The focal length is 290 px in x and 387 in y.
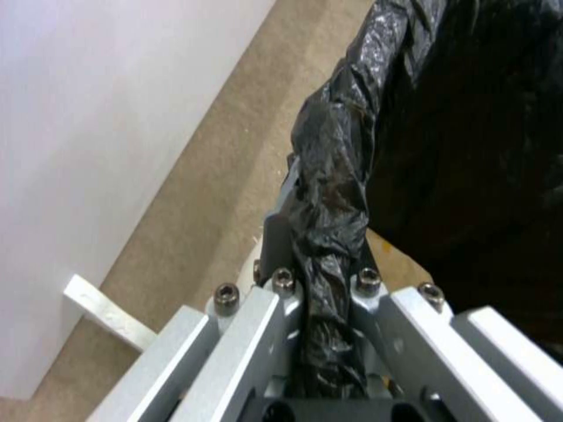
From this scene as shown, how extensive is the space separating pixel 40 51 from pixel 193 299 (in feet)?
1.177

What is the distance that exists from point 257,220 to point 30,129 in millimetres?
398

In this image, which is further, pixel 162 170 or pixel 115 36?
pixel 162 170

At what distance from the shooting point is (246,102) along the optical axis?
0.706 metres

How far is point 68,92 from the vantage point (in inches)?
10.88

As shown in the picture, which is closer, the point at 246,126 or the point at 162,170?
the point at 162,170

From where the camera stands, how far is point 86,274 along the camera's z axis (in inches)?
16.55

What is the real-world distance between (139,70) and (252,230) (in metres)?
0.306

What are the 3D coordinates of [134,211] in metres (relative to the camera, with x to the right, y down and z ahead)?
(-0.255, 0.002, 0.496)

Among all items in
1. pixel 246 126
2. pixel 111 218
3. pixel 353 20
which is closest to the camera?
pixel 111 218

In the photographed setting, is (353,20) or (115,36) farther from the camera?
(353,20)

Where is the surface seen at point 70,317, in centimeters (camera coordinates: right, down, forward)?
(-31.3, 12.0, 42.1)

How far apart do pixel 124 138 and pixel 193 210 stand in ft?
0.658

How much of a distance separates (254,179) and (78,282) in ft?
1.160

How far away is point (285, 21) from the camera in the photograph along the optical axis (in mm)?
862

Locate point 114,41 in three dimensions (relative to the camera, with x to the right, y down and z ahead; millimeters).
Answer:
(-182, -139, 311)

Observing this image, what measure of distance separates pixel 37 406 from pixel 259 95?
0.611 m

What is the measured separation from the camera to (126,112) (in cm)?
37.8

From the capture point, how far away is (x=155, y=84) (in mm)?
419

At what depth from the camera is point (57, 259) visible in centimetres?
34.5

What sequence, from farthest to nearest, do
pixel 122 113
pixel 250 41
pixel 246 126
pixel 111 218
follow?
pixel 250 41, pixel 246 126, pixel 111 218, pixel 122 113

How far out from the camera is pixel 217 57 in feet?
2.009

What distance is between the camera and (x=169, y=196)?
570 millimetres
